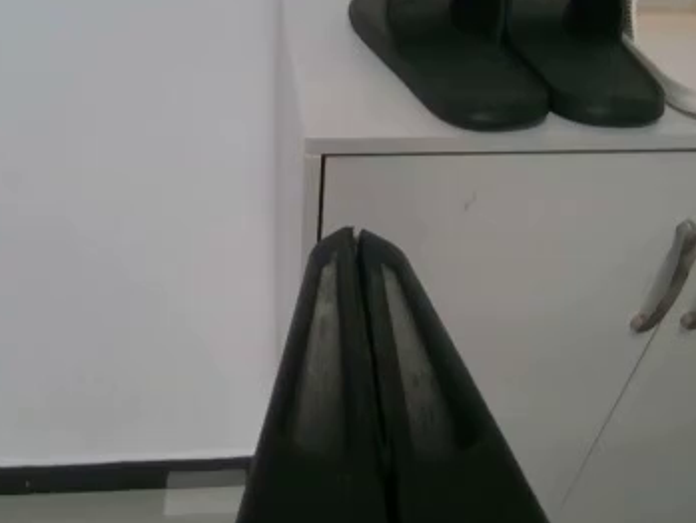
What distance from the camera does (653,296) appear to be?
49.4 cm

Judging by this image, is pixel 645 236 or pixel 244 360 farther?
pixel 244 360

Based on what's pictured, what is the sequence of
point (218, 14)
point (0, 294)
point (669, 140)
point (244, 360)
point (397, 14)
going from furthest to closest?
point (244, 360)
point (0, 294)
point (218, 14)
point (397, 14)
point (669, 140)

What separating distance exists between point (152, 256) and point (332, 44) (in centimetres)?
40.8

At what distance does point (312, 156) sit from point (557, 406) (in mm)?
335

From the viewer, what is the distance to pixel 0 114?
0.650m

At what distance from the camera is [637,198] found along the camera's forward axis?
17.02 inches

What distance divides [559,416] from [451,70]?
0.326 m

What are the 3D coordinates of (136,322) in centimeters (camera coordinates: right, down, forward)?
(-28.3, 8.1, 84.1)

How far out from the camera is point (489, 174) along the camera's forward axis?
40.0 cm

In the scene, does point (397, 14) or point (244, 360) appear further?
point (244, 360)

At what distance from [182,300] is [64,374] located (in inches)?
8.71

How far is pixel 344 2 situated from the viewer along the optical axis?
0.550 m

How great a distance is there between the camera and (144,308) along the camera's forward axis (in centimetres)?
82.8

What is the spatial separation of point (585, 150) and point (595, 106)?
0.026m

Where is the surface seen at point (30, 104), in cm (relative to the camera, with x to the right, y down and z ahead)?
(-32.9, -16.2, 64.9)

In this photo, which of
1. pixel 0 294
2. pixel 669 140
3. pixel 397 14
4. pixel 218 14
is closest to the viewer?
pixel 669 140

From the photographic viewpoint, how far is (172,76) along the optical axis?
653 millimetres

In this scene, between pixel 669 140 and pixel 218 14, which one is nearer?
pixel 669 140

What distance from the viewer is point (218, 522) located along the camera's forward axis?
102.4 cm

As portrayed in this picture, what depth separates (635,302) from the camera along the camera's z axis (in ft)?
1.632

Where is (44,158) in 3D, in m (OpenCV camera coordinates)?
(-0.332, -0.112, 0.685)

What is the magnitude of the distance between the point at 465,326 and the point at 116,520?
0.799 meters
